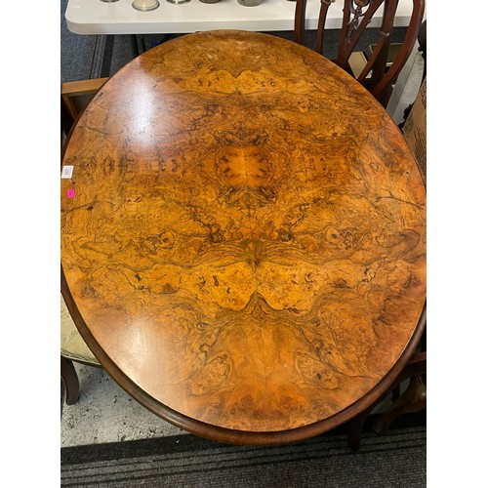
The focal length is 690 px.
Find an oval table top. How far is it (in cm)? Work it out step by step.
Pixel: (242, 238)
Edges: (178, 39), (306, 434)
Apparent size = sqrt((306 - 178)^2 + (434 - 39)^2) = 415 px
Physical size ≈ 126.4 cm
Distance from the camera = focal length * physical size / apparent size = 690 * 126.4 / 415 = 210.2 cm
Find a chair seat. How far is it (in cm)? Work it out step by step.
Pixel: (73, 340)
Edges: (61, 297), (84, 362)
Apparent size = sqrt((84 - 61)^2 + (362 - 297)^2) = 69 px
Physical size ≈ 22.7 cm
Distance from the camera = focal length * physical size / apparent size = 690 * 22.7 / 69 = 227.0 cm
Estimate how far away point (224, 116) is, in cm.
241.9
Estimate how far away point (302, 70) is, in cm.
260.6
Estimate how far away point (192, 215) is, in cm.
215.5
